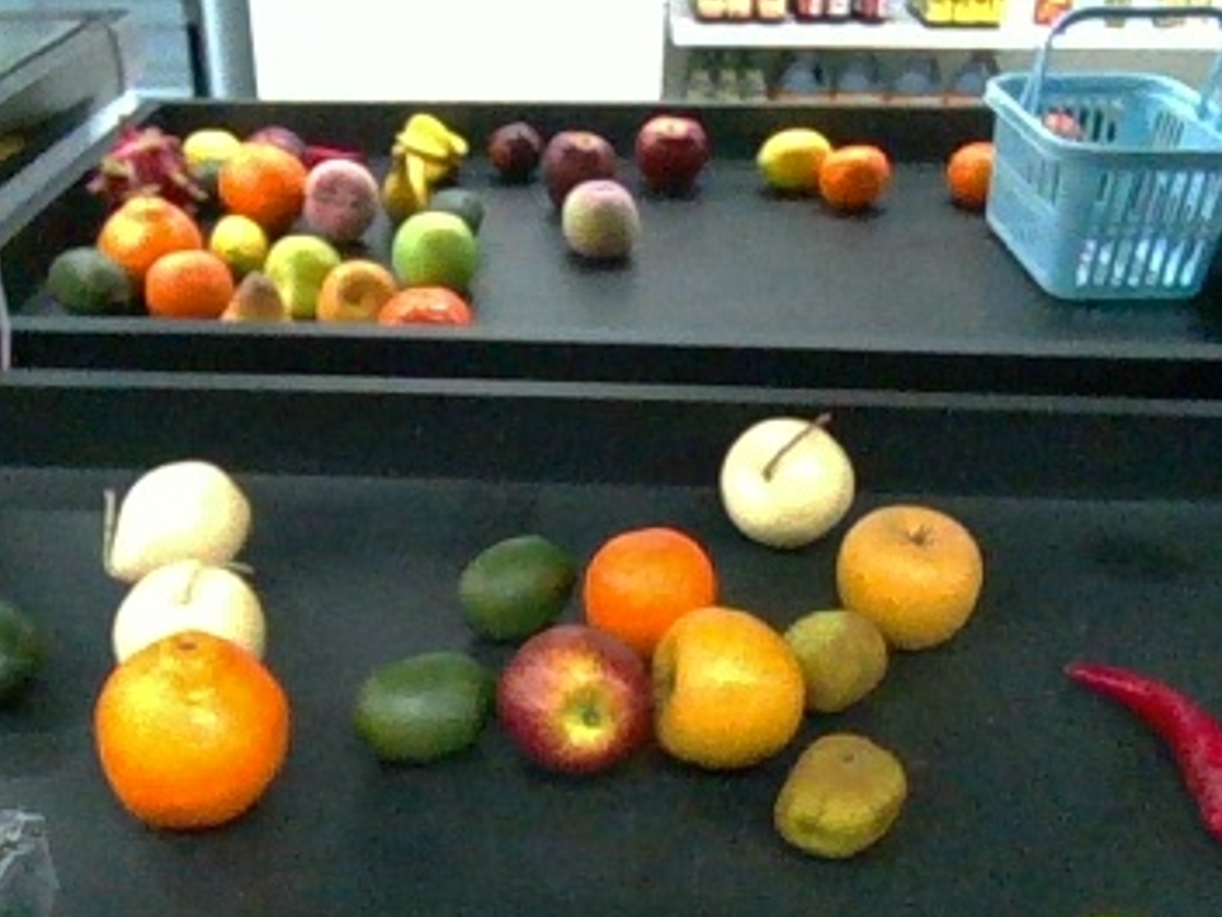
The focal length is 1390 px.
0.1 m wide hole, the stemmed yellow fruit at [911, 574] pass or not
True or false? True
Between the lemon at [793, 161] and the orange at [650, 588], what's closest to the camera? The orange
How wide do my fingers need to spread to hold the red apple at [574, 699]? 0.082 m
